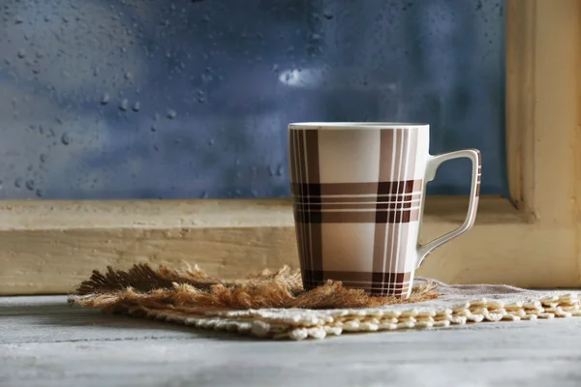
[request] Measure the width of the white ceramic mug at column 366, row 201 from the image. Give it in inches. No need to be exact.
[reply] 4 inches
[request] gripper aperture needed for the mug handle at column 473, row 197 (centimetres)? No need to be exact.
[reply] 4 centimetres
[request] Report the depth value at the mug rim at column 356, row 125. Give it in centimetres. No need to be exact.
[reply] 83 centimetres
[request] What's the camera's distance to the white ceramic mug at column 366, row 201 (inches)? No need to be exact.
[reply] 31 inches
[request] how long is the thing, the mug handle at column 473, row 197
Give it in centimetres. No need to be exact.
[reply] 8 centimetres
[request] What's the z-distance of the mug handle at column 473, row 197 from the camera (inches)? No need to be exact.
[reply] 32 inches
